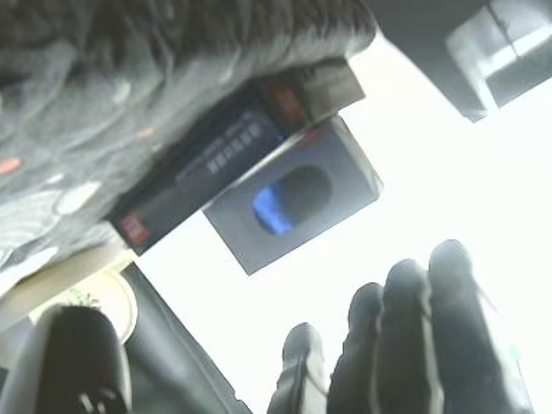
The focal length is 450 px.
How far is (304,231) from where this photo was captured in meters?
0.273

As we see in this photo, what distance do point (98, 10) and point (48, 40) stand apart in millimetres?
23

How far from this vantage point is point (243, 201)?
0.277m

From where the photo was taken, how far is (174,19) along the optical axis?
0.171 m

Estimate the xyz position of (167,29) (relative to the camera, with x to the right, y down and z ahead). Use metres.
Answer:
(-0.039, -0.063, 0.167)

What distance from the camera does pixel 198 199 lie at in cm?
26.9

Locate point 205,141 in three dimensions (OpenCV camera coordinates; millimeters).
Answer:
(-38, -35, 248)

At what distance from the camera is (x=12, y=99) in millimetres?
125

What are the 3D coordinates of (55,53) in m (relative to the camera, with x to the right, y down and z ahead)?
(-0.063, -0.043, 0.132)

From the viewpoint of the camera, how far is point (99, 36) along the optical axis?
0.473 feet

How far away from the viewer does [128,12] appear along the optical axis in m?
0.155

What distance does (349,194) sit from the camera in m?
0.258

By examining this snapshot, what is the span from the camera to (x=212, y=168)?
254 mm
